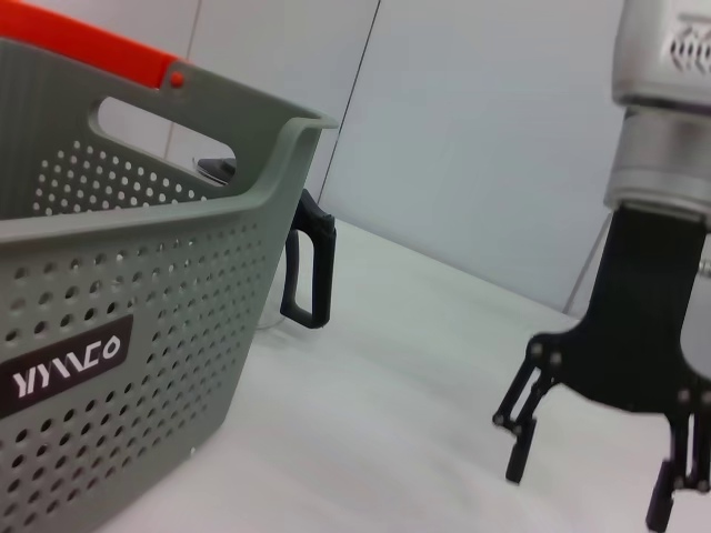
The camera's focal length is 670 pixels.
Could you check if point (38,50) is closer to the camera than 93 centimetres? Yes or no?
Yes.
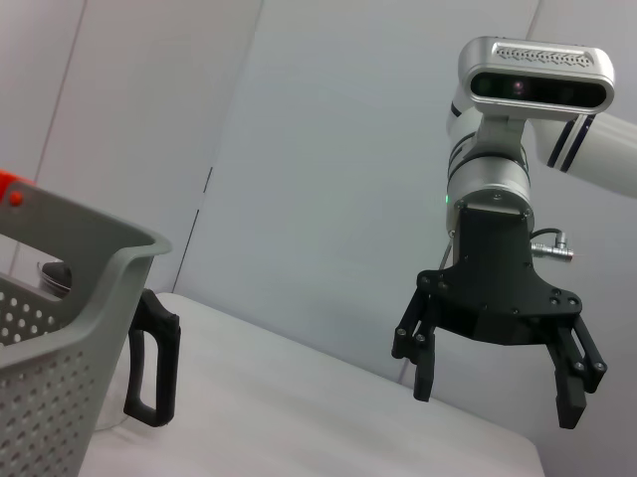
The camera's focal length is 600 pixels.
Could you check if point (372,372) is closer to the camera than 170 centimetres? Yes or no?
Yes.
